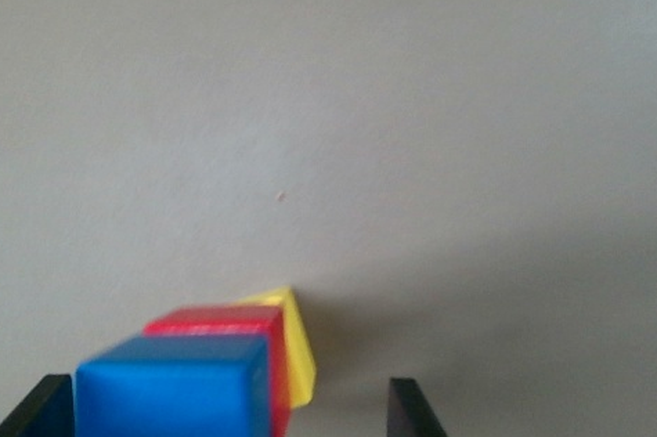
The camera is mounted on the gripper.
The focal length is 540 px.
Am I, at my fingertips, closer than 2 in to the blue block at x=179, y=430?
yep
